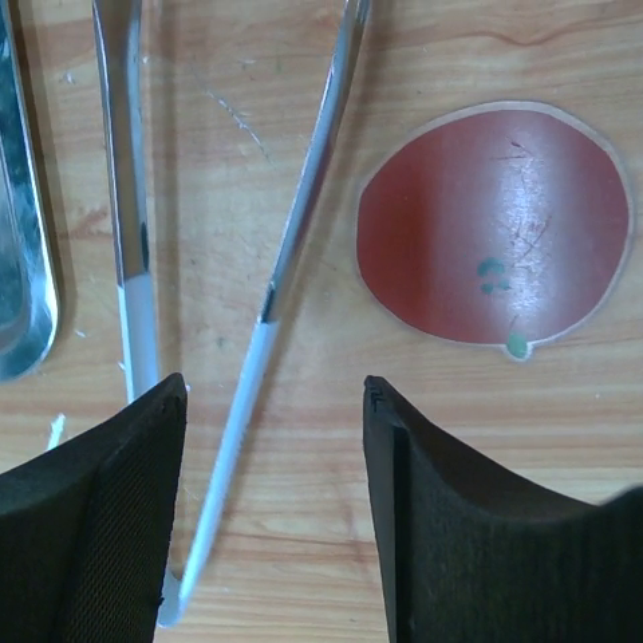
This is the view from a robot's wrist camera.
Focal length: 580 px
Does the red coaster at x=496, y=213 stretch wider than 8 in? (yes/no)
no

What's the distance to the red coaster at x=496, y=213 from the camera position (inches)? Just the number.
7.4

